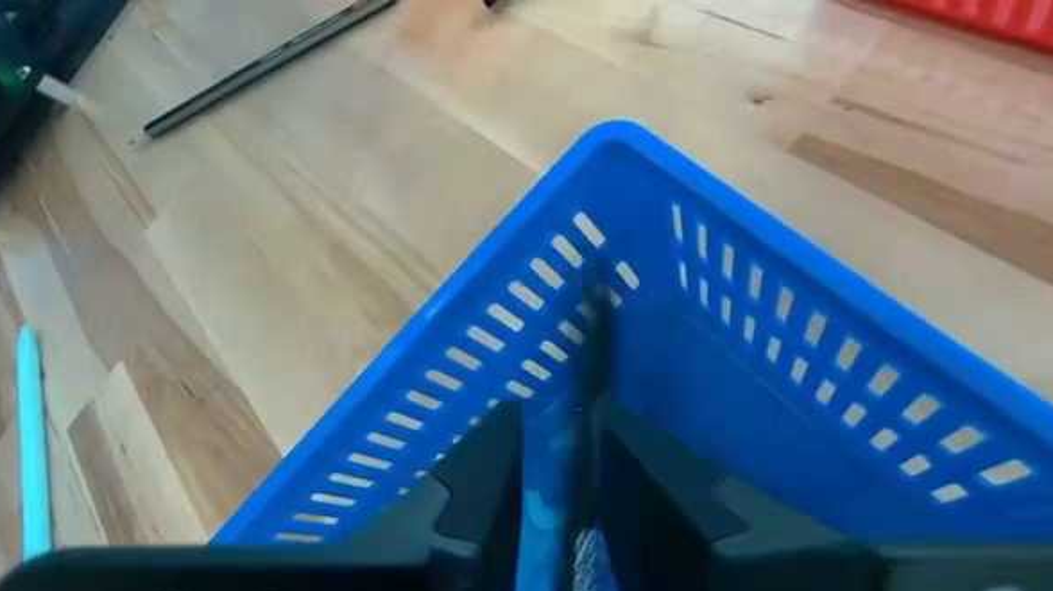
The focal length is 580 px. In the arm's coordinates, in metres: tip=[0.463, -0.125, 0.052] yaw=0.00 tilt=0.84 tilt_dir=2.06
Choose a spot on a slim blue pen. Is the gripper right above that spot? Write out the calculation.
Slim blue pen: pixel (572, 538)
Spot straight below the gripper: (636, 455)
Error right in the picture ~ -0.017 m
Error up in the picture ~ -0.020 m
Picture right, in the arm's axes = (cos(yaw), sin(yaw)) = (cos(0.00), sin(0.00)) = (1.000, 0.000)
Picture up, in the arm's axes = (-sin(yaw), cos(yaw)) = (0.000, 1.000)
Move = error right * picture right + error up * picture up = -0.017 * (1.000, 0.000) + (-0.020) * (0.000, 1.000) = (-0.017, -0.020) m
Target = tip + move = (0.463, -0.125) + (-0.017, -0.020) = (0.446, -0.145) m
Length of the move = sqrt((-0.017)**2 + (-0.020)**2) = 0.026 m
Lined up (within 0.02 m)? 0.026 >= 0.02, so no
